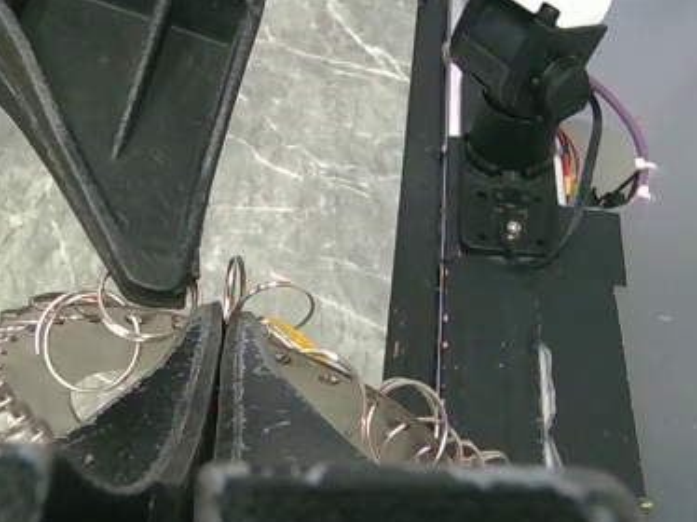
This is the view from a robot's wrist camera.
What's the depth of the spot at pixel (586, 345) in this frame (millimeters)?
495 mm
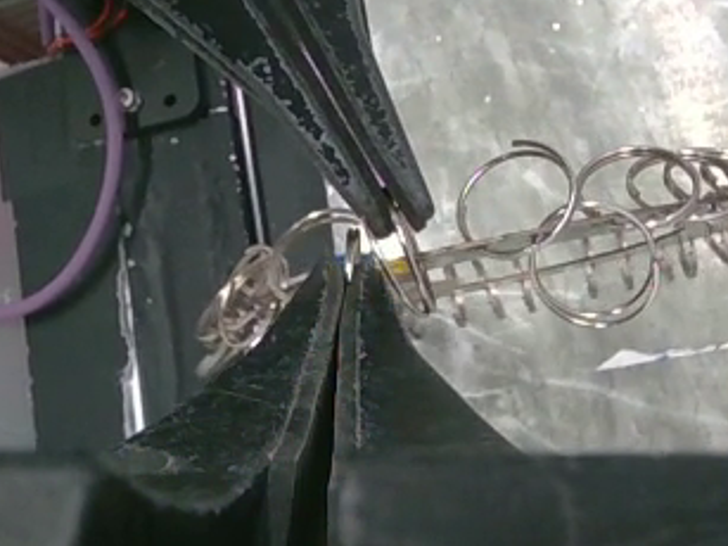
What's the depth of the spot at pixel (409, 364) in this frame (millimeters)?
103 mm
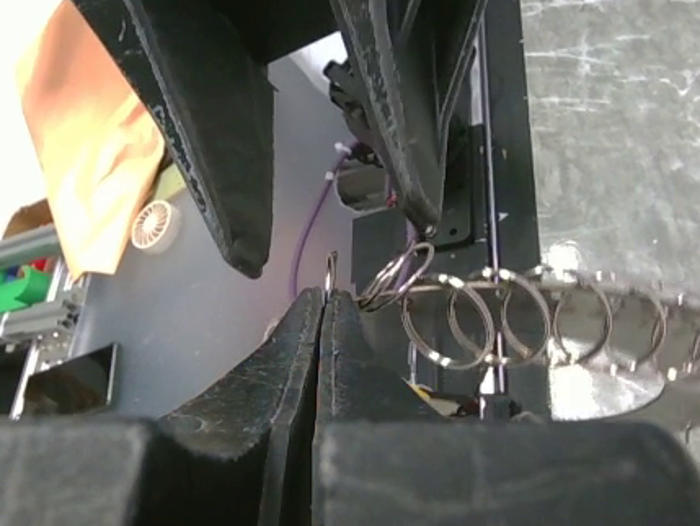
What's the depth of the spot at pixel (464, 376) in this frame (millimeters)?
482 mm
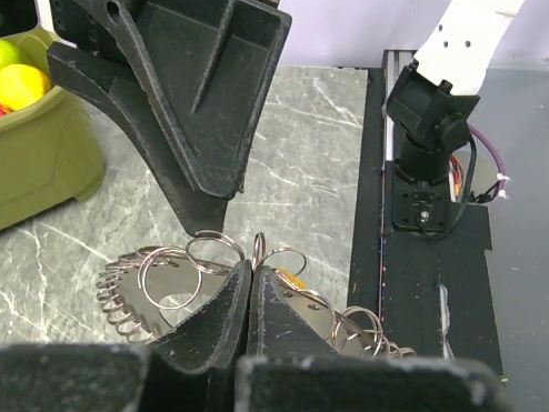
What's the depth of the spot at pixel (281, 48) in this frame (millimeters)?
178 mm
